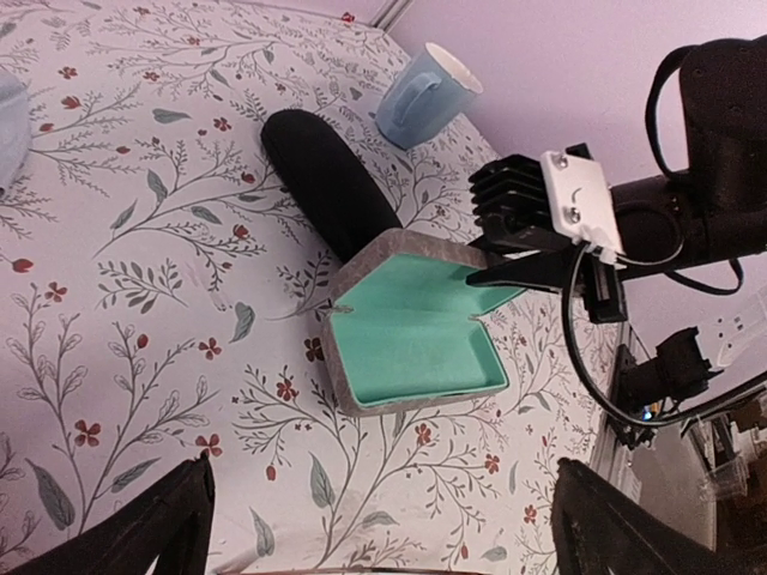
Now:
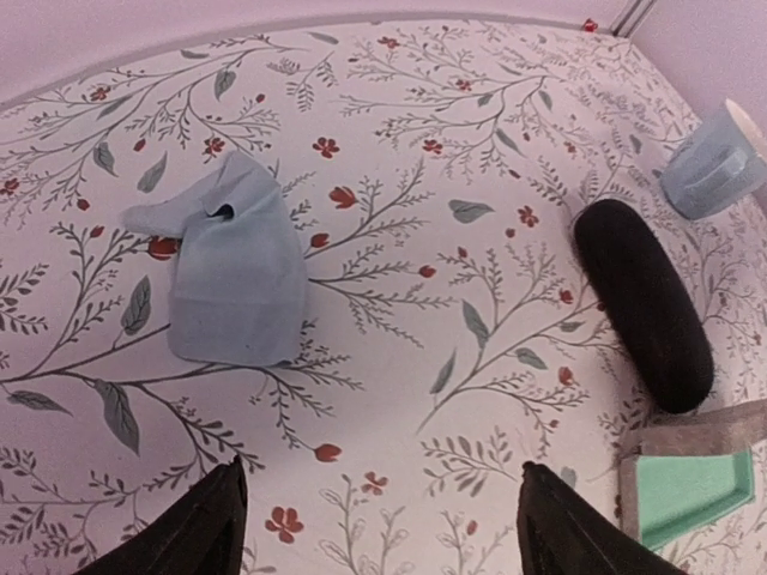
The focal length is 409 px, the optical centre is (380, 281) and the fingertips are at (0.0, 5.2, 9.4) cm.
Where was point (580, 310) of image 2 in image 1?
[261, 189]
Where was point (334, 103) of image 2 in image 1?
[84, 46]
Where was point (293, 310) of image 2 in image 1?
[11, 162]
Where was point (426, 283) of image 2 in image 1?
[120, 157]
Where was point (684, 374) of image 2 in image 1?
[364, 231]
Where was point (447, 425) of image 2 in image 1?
[122, 253]
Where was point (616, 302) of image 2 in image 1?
[293, 179]
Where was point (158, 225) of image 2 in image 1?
out of view
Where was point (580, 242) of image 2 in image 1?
[266, 142]
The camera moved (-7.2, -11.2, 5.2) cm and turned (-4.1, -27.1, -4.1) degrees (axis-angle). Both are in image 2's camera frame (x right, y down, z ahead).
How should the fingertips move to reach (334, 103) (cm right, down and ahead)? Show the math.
Match in image 1: (84, 46)
Lens distortion: too large to triangulate
Depth by eye ≈ 26.5 cm
Right of the camera ≈ -3.1 cm
Down from the camera ≈ -12.4 cm
Offset = (right, down, depth) − fingertips = (-3.1, -12.4, 26.5) − (0.0, 5.2, 9.4) = (-3.1, -17.6, 17.1) cm
If I closed now, would that point be between the fingertips? no
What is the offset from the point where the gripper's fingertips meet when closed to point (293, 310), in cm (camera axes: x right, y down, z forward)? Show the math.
Match in image 1: (11, 162)
Lens distortion: too large to triangulate
Depth by eye ≈ 19.7 cm
Right of the camera = (x − centre x) × depth / focal length = (293 − 380) × 19.7 / 409 = -4.2 cm
Down from the camera = (y − centre y) × depth / focal length = (310 − 281) × 19.7 / 409 = 1.4 cm
Offset = (right, down, depth) − fingertips = (-4.2, 1.4, 19.7) − (0.0, 5.2, 9.4) = (-4.2, -3.8, 10.3) cm
If I closed now, would that point be between the fingertips? no
